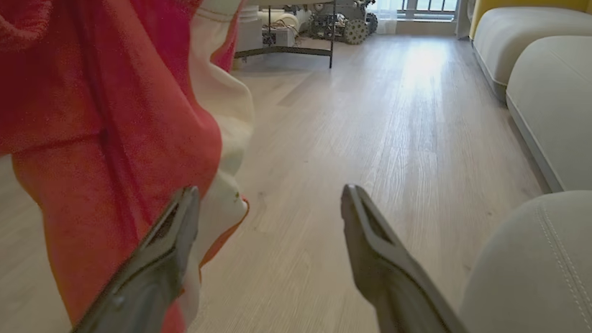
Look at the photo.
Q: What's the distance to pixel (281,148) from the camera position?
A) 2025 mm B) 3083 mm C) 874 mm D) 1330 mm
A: D) 1330 mm
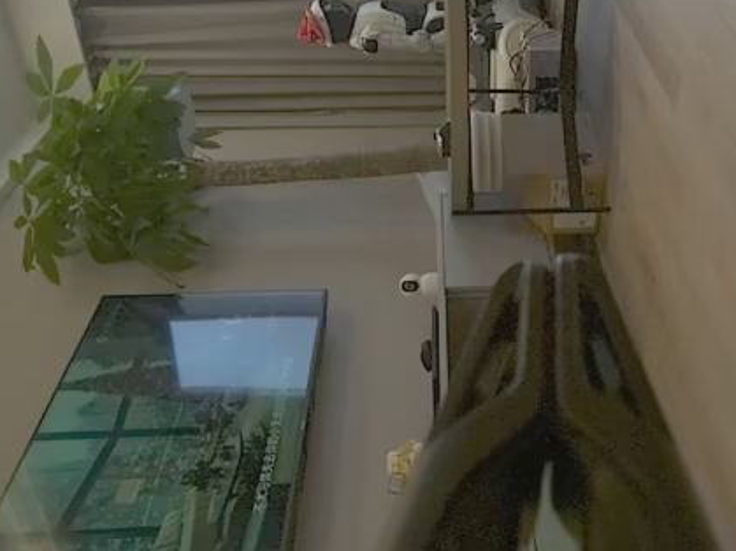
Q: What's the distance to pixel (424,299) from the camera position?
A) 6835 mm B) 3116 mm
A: B) 3116 mm
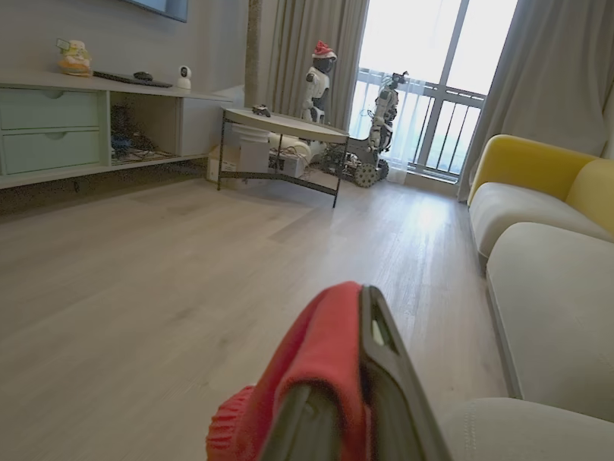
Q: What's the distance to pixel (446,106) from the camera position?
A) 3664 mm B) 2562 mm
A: A) 3664 mm
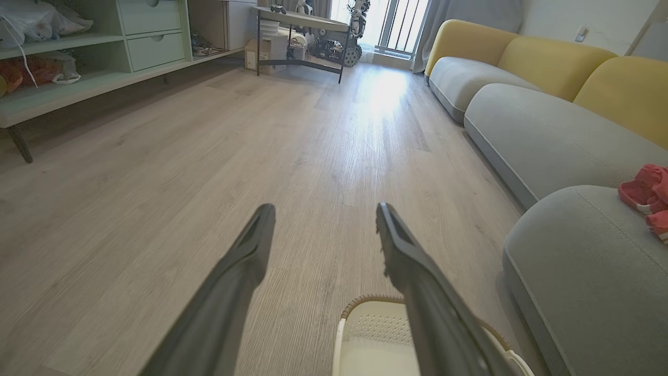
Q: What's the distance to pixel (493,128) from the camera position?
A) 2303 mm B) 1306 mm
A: B) 1306 mm
